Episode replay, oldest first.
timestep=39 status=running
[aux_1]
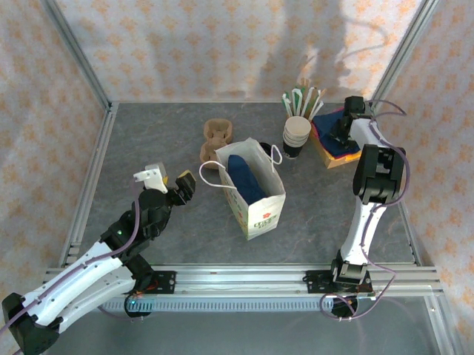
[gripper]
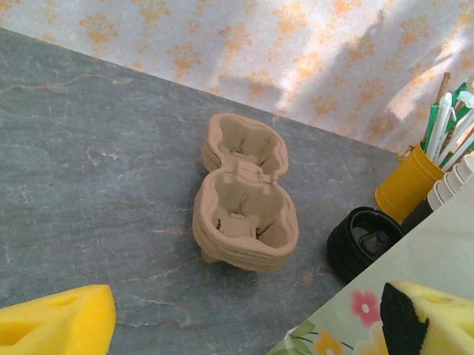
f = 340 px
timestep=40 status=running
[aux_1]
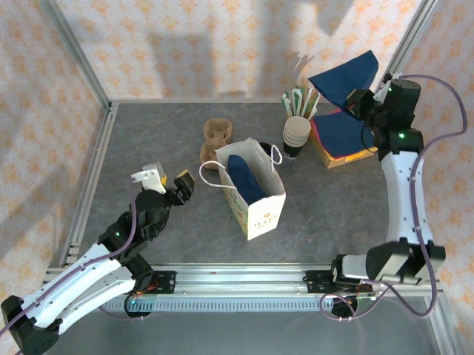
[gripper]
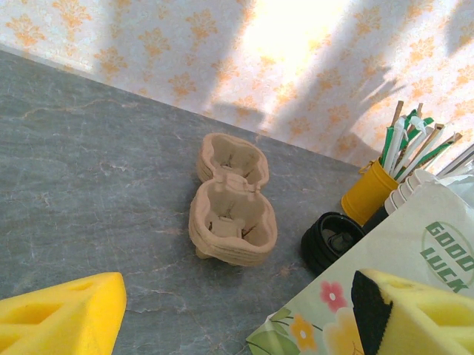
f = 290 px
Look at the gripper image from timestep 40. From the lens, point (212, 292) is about 14 inches away.
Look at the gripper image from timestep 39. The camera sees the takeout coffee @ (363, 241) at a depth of 16 inches.
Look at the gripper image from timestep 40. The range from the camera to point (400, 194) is 17 inches.
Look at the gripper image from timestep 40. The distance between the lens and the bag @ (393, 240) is 7 inches.
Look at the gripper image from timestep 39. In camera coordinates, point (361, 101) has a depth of 27 inches.
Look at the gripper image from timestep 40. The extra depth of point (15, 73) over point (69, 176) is 4 inches.
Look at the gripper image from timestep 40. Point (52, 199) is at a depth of 14 inches.
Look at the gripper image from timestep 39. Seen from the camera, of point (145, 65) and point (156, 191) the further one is point (145, 65).
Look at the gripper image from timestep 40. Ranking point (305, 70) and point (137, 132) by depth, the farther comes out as point (305, 70).
